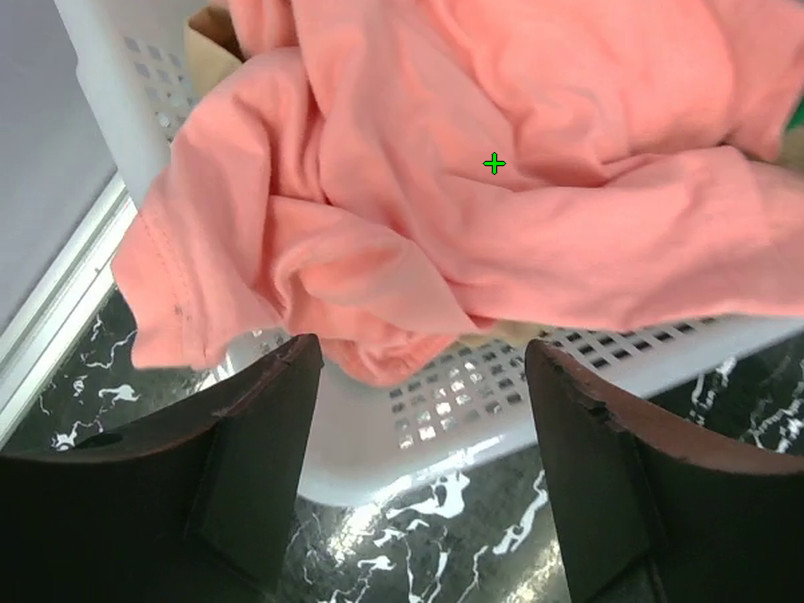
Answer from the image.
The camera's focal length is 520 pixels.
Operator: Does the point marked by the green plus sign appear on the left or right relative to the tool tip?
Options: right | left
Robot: right
